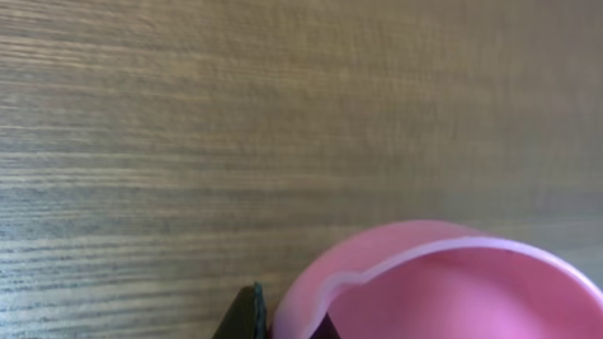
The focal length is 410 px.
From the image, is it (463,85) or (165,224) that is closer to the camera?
(165,224)

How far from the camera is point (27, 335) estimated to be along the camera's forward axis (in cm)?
10.7

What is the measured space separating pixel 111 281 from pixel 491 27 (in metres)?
0.218

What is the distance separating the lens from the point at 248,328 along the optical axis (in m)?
0.074

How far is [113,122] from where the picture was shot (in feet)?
0.450

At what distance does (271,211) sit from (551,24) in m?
0.208

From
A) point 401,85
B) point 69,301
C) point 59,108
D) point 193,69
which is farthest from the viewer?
point 401,85

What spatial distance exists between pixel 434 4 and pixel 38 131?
0.629 feet

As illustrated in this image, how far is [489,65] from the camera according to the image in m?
0.210

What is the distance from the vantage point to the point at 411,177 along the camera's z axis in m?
0.168

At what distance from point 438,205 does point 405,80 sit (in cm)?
5.9

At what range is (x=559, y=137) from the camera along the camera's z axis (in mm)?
205

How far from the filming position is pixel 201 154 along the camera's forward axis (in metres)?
0.143

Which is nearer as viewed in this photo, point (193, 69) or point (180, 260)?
point (180, 260)

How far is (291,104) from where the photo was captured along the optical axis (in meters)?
0.163

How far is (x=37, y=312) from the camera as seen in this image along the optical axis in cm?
10.9

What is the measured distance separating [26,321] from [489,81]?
21.1 centimetres

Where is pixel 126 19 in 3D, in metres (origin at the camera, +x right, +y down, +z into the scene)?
(-0.068, -0.058, 0.155)

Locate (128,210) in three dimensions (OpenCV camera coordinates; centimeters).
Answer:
(-5.5, 1.3, 12.8)

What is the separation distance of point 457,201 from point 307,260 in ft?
0.230

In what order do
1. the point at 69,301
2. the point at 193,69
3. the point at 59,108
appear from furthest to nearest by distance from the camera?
the point at 193,69 > the point at 59,108 > the point at 69,301

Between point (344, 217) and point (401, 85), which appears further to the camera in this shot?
point (401, 85)

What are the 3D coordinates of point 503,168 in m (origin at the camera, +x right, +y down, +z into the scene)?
(0.089, -0.001, 0.185)
